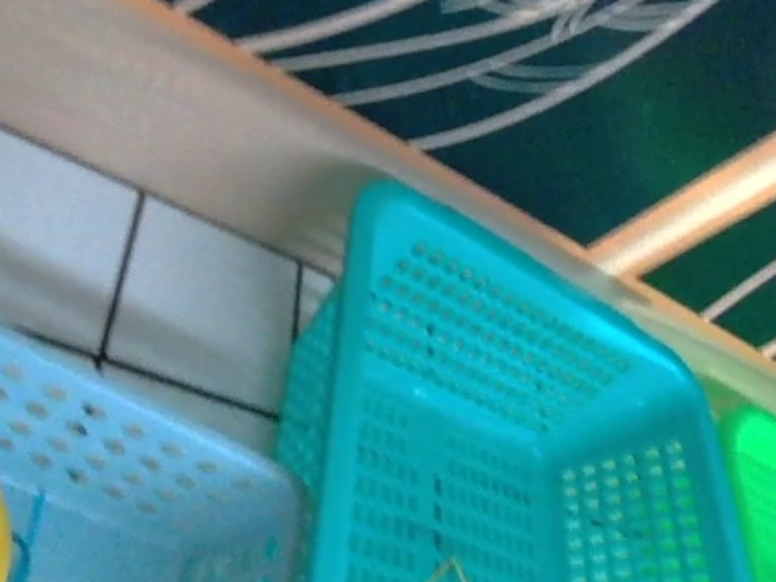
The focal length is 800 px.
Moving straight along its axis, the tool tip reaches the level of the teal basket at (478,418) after 12 inches.
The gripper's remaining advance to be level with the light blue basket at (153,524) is 6 inches.
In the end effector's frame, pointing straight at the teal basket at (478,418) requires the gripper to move down.
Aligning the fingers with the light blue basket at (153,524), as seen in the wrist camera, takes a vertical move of 7 inches down.
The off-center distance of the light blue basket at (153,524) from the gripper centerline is 4 inches left.
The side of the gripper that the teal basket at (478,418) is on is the right.
